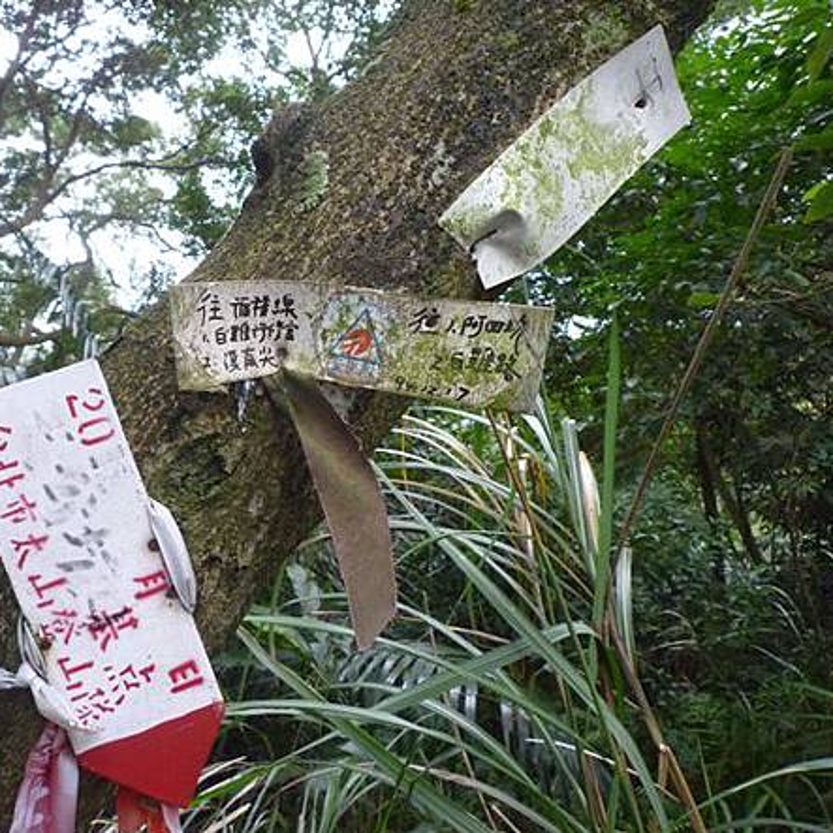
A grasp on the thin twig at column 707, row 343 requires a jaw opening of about 0.009 m.
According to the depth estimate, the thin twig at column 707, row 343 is 1.199 m from the camera.
